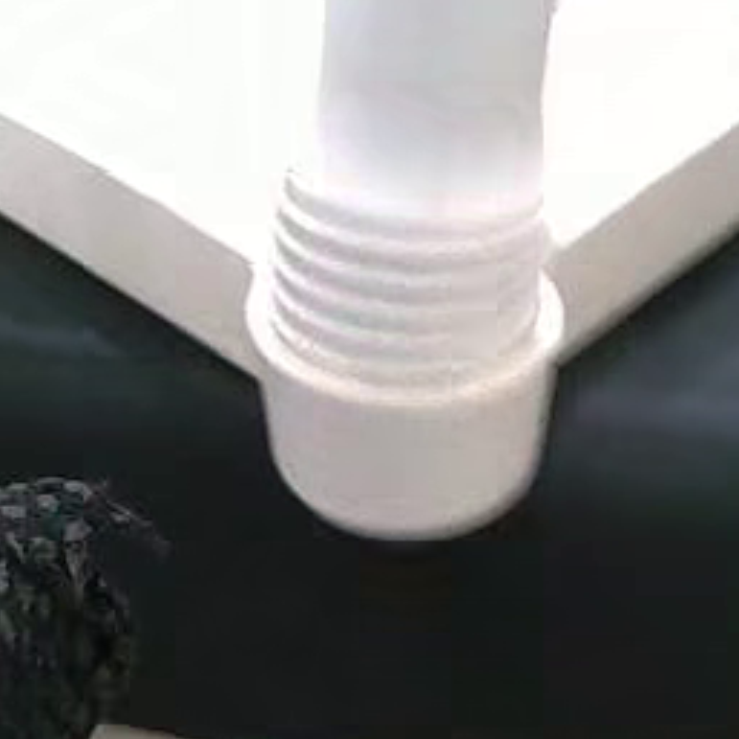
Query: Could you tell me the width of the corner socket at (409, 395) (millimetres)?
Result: 53mm
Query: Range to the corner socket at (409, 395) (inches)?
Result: 7.9in
